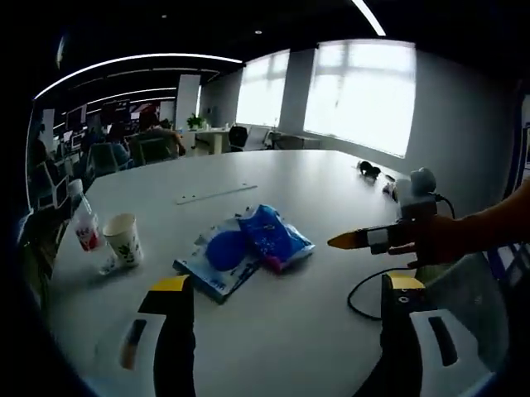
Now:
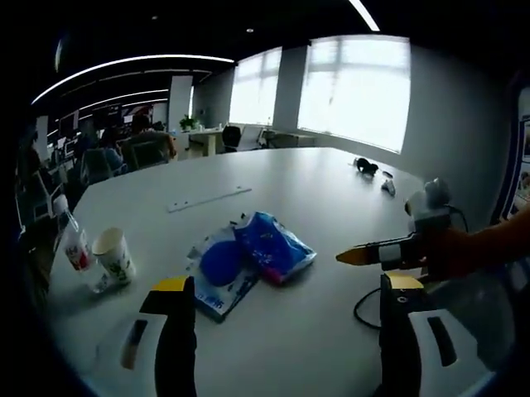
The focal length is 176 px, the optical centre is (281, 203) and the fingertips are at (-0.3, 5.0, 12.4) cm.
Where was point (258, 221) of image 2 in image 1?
[262, 213]
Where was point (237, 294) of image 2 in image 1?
[239, 279]
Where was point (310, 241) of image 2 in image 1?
[309, 235]
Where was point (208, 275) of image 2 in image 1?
[212, 261]
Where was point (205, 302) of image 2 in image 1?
[209, 283]
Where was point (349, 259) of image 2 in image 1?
[340, 243]
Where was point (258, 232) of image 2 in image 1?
[262, 223]
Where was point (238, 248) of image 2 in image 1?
[242, 237]
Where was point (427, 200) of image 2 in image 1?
[412, 188]
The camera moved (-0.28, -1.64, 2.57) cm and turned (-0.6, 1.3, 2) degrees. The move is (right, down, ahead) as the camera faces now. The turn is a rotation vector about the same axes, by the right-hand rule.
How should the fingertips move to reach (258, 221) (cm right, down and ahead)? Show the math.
Match in image 1: (262, 213)
Lens distortion: small
With the camera's turn undone = (262, 213) rotated by (0.6, -1.3, -2) degrees = (258, 212)
Parallax in y = 212 - 221 = -9 px, too small to triangulate
Estimated depth ≈ 32.9 cm
Right of the camera = (x - centre x) * depth / focal length = (258 - 281) * 32.9 / 176 = -4.3 cm
Down from the camera = (y - centre y) * depth / focal length = (221 - 203) * 32.9 / 176 = 3.4 cm
Offset = (right, down, depth) - fingertips = (-4.3, 3.4, 32.9) - (-0.3, 5.0, 12.4) = (-4.0, -1.6, 20.5) cm
Between the fingers? no
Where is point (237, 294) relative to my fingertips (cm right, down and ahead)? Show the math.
Match in image 1: (239, 279)
Lens distortion: too large to triangulate
Estimated depth ≈ 23.1 cm
Right of the camera ≈ -6.7 cm
Down from the camera ≈ 13.6 cm
Offset = (right, down, depth) - fingertips = (-6.7, 13.6, 23.1) - (-0.3, 5.0, 12.4) = (-6.4, 8.6, 10.7) cm
Between the fingers? no
